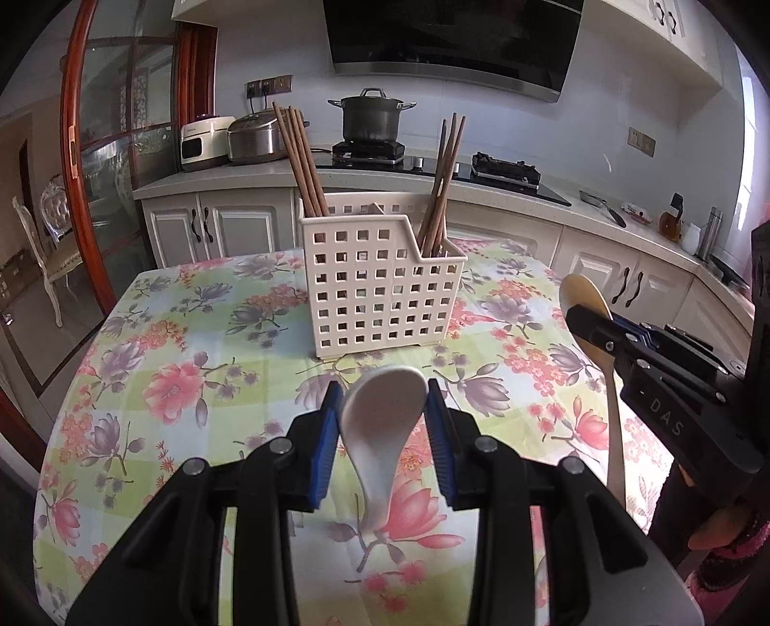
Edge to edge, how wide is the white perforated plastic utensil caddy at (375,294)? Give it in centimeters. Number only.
14.1
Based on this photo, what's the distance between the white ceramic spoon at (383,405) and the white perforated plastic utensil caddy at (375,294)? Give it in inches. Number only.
6.1
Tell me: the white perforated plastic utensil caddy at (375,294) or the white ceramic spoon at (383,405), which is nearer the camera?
white ceramic spoon
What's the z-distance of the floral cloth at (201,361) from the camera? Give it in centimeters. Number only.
27.6
